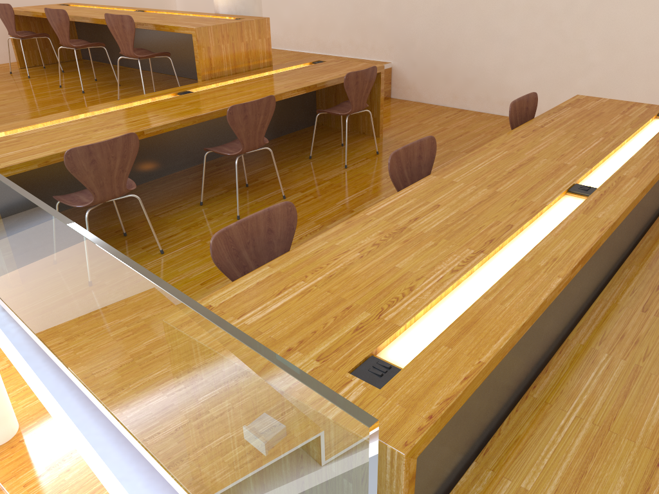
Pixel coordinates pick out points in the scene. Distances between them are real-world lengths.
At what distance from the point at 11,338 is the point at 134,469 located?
1.06 metres

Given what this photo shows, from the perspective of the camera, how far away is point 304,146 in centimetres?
480

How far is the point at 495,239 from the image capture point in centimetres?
190

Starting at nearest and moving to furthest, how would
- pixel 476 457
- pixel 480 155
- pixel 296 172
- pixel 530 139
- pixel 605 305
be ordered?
pixel 476 457 < pixel 605 305 < pixel 480 155 < pixel 530 139 < pixel 296 172

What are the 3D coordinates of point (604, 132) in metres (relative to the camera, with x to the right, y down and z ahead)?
(1.42, -0.59, 2.94)

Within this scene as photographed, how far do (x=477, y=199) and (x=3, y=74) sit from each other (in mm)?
5708

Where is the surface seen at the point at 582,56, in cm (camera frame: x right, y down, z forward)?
(217, -163, 489)

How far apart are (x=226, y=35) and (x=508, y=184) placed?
9.45 ft

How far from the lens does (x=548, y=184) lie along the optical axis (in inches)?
91.4

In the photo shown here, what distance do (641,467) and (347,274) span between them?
921 mm

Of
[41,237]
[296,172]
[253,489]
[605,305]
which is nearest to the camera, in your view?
[253,489]

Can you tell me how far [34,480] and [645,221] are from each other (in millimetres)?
5589

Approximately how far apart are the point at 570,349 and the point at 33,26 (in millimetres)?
6502

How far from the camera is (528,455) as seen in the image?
1493mm

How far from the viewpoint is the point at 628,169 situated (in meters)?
2.46

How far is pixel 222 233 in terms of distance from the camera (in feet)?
5.91

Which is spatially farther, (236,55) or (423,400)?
(236,55)

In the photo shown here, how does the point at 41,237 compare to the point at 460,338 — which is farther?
the point at 41,237

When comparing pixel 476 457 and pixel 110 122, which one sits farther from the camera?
pixel 110 122

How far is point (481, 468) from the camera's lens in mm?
1456

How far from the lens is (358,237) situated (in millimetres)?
1940

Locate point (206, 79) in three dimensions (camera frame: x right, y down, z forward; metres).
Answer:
(-0.94, -1.28, 4.34)

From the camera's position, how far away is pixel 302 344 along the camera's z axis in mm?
1421
